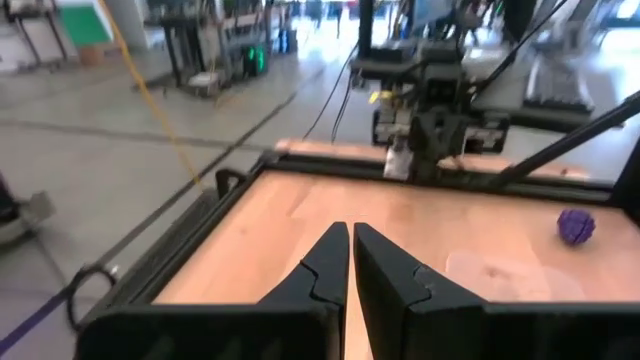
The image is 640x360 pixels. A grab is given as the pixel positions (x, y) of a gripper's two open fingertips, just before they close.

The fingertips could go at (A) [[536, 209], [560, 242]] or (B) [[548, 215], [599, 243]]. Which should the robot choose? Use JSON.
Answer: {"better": "B", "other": "misses"}

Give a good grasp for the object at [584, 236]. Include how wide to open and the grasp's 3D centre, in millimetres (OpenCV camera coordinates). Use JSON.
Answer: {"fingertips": [[548, 219], [598, 240]], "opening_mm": 70, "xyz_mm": [410, 76, 526]}

